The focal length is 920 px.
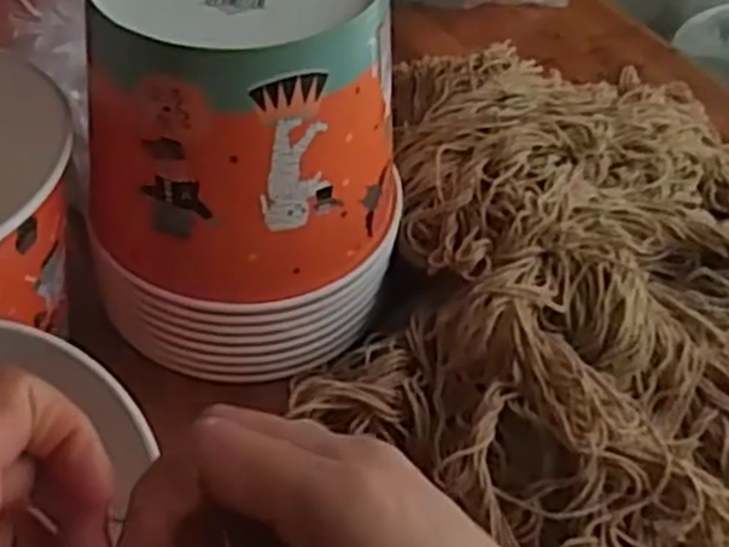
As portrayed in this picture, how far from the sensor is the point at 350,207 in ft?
1.374

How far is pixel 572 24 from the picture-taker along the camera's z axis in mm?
704

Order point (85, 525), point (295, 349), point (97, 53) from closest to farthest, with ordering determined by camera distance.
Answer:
1. point (85, 525)
2. point (97, 53)
3. point (295, 349)

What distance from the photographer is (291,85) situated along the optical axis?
14.07 inches

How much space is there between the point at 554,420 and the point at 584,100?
0.754ft

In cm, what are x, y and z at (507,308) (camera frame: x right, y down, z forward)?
(6.1, 1.5, 42.3)

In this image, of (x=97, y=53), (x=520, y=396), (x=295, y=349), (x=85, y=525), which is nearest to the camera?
(x=85, y=525)

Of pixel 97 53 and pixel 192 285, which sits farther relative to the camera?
pixel 192 285

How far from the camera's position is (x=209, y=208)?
38.9 cm

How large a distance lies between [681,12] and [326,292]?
1074 millimetres

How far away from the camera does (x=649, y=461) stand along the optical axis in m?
0.396

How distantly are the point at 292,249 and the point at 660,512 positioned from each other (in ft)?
0.592

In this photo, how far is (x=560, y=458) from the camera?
1.316ft

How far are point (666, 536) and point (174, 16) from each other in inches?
11.16

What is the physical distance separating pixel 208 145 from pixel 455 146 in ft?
0.583

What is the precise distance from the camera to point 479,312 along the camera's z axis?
1.435 ft

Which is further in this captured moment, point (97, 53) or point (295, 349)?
point (295, 349)

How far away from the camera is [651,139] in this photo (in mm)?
556

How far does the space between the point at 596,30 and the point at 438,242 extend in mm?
309

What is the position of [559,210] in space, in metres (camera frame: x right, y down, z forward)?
(0.094, -0.032, 0.476)

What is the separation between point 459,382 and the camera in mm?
434

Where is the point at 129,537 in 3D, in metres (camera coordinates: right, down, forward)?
(-0.065, 0.072, 0.251)
